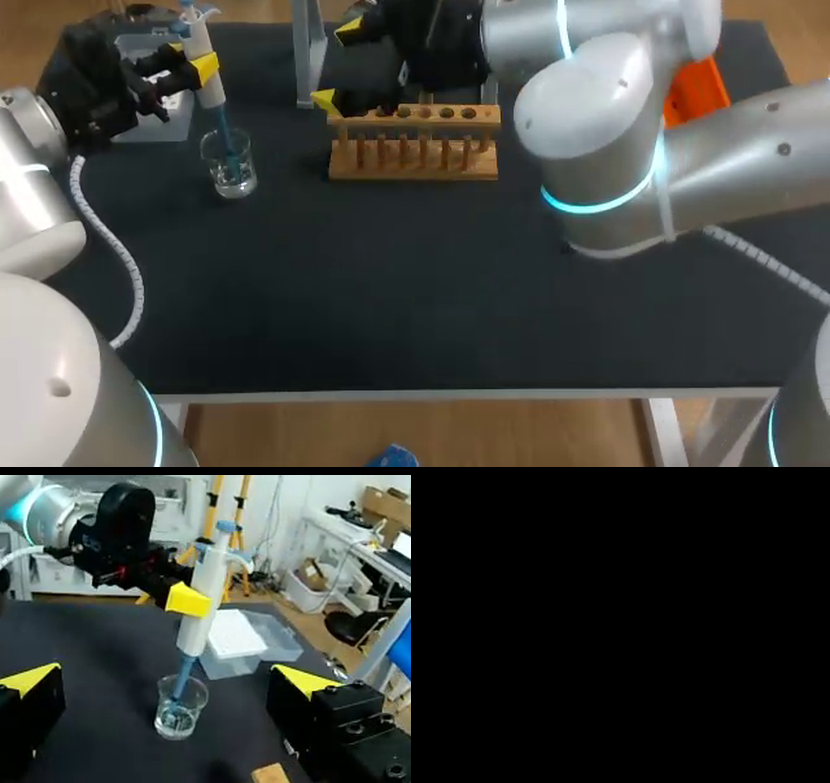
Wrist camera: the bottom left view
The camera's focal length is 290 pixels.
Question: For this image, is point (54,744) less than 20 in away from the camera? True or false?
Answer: true

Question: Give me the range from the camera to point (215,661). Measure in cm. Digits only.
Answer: 50.5

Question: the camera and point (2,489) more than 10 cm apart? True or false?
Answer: true

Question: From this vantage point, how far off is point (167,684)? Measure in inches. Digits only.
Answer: 15.2

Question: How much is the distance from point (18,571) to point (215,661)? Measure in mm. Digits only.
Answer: 1628

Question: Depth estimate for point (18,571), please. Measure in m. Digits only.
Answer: 1.542

